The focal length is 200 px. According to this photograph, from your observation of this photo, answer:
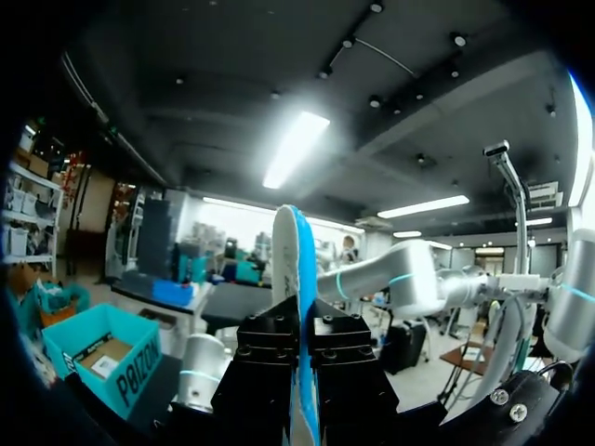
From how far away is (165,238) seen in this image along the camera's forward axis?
1.461 m

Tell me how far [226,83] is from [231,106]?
448 millimetres

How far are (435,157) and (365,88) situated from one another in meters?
1.662

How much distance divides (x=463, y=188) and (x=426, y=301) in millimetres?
4142

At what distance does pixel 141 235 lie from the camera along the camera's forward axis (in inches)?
53.65

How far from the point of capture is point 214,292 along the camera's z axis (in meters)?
1.744

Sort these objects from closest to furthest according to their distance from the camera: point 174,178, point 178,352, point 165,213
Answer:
point 178,352 < point 165,213 < point 174,178

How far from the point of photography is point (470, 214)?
388.5cm

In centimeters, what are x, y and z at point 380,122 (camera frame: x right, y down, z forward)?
(95.5, -131.5, 203.4)

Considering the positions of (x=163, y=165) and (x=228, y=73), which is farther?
(x=163, y=165)

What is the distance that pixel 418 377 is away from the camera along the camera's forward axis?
4.590ft

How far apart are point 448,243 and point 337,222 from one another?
12.076 ft

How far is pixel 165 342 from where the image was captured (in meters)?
1.087

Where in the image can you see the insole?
(297, 269)

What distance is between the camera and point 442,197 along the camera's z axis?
3.252 m

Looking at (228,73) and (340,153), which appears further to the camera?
(340,153)

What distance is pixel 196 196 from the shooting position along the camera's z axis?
468.5 cm

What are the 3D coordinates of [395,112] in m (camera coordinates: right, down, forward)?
(1.043, -1.309, 1.760)
